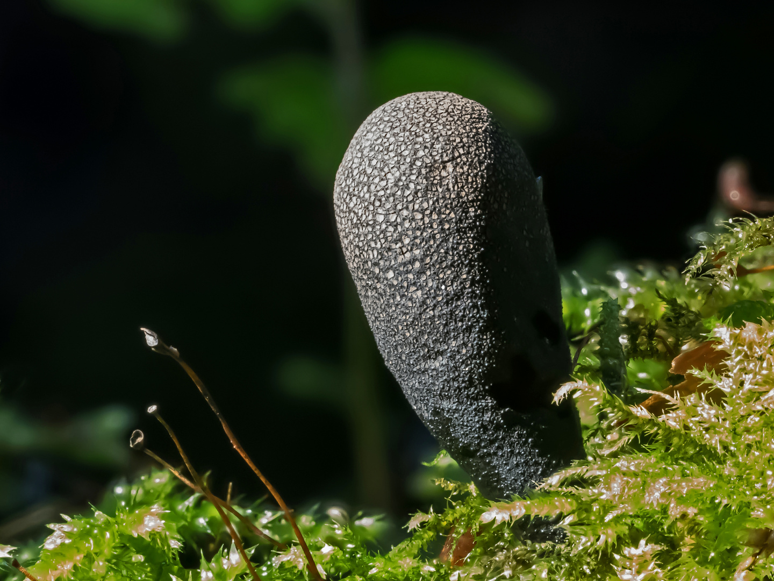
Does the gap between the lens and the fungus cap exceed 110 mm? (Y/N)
N.
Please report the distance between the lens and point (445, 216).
69 mm.
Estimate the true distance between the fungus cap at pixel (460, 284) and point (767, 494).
33 mm.
